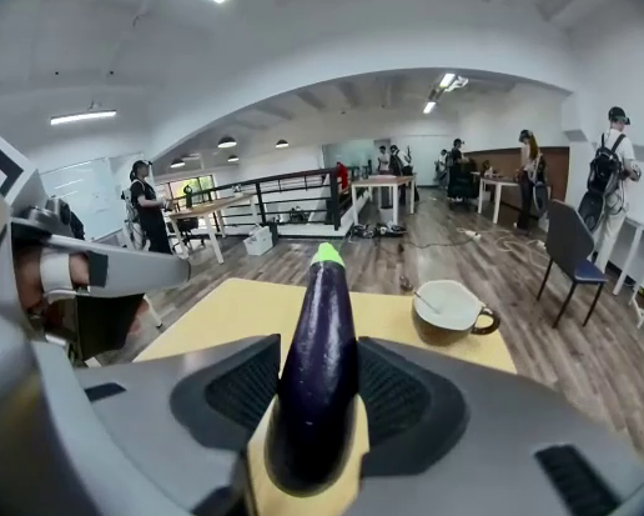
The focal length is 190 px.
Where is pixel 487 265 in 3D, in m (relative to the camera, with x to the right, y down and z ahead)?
(1.777, 0.111, 1.650)

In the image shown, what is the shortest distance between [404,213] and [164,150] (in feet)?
18.746

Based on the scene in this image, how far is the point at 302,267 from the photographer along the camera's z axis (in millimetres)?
2121

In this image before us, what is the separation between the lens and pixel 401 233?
8.233ft

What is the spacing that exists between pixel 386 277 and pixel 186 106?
4632 mm

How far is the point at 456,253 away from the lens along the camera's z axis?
77.43 inches

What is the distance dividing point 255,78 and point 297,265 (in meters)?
2.909

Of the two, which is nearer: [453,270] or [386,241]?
[453,270]

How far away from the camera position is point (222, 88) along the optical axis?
223.1cm

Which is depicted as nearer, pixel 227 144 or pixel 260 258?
pixel 260 258

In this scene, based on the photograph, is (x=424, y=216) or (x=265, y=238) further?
(x=424, y=216)

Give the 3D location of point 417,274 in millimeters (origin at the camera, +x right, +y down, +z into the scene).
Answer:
(926, 167, 1718)

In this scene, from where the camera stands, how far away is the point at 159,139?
3.110 m

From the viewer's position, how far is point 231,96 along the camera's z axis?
7.472 ft

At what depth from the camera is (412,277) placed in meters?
1.672

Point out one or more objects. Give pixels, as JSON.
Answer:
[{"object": "eggplant", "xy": [320, 374]}]

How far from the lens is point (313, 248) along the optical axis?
2.580m

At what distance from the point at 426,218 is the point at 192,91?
5179 mm
